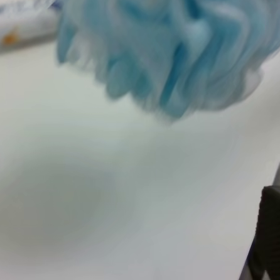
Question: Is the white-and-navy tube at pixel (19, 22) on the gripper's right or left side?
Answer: Left for the white-and-navy tube at pixel (19, 22).

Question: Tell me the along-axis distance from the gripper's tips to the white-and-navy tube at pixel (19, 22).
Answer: 395 millimetres forward.

